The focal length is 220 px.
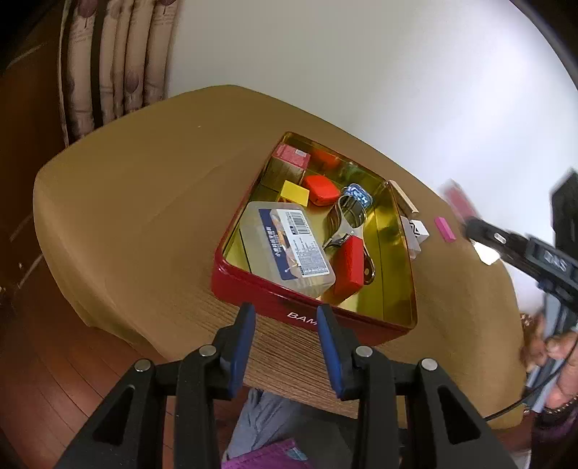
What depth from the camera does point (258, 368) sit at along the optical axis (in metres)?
0.157

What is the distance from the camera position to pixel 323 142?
0.439m

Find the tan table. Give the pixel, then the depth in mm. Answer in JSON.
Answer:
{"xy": [145, 202], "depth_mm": 207}

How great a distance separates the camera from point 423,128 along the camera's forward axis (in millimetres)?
436

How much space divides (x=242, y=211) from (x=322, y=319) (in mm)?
116

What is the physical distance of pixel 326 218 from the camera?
271 millimetres

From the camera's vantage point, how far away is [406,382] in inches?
2.41

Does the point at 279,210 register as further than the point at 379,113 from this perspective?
No

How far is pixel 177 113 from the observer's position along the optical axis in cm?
34.1

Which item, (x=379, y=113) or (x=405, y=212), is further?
(x=379, y=113)

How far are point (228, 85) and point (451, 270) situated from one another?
751 millimetres

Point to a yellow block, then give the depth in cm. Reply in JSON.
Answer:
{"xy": [294, 193], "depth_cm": 23.6}

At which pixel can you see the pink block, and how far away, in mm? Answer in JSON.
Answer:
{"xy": [445, 228], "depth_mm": 395}

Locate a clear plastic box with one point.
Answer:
(289, 249)

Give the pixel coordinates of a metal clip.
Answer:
(347,220)

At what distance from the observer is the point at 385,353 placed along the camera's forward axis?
198mm

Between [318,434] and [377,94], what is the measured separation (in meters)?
0.683

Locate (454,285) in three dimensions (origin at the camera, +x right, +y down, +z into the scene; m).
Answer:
(0.313, 0.070, 0.317)

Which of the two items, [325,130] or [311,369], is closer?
[311,369]

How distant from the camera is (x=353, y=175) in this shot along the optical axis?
0.309 metres

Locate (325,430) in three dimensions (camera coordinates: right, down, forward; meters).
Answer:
(0.046, 0.211, 0.188)

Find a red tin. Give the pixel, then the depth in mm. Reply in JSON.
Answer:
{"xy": [307, 318], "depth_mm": 162}

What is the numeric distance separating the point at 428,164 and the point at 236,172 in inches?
21.05
